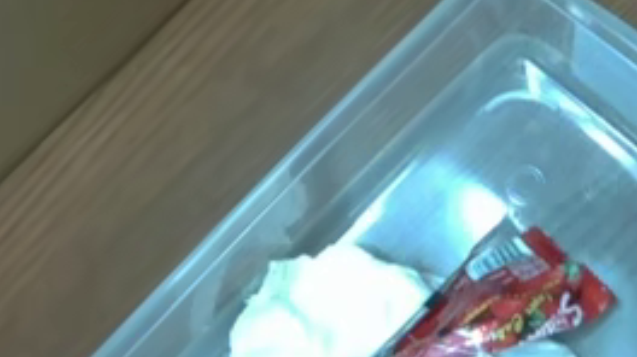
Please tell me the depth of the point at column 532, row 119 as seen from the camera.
around 41.9 cm

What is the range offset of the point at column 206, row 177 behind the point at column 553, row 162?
around 6.7 cm

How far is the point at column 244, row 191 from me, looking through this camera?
around 46.8 cm

